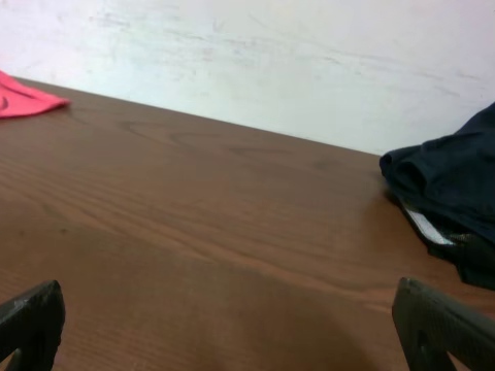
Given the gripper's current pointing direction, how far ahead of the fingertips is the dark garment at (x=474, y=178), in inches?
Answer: 11.5 in.
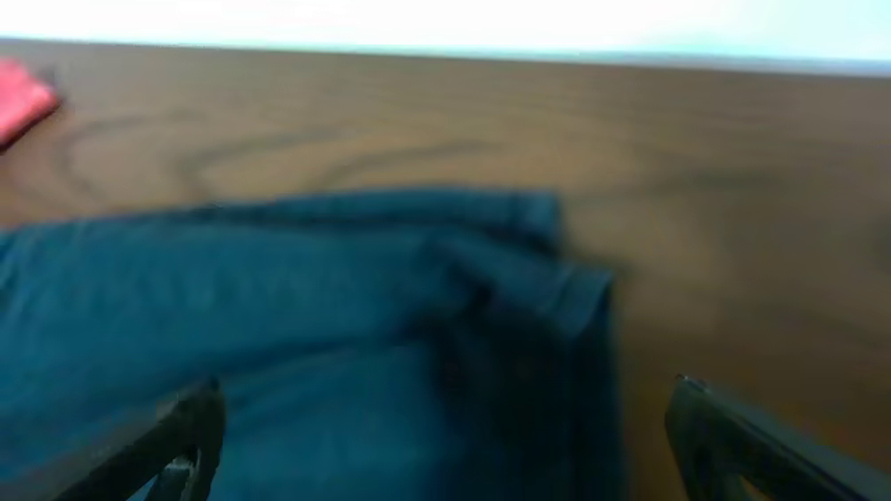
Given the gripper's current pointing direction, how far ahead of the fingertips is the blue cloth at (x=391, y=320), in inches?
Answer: 3.6 in.
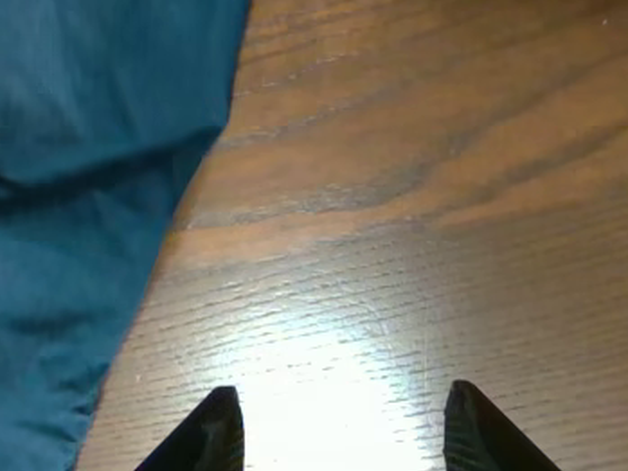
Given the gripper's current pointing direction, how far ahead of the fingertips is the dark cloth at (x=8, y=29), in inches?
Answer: 6.6 in.
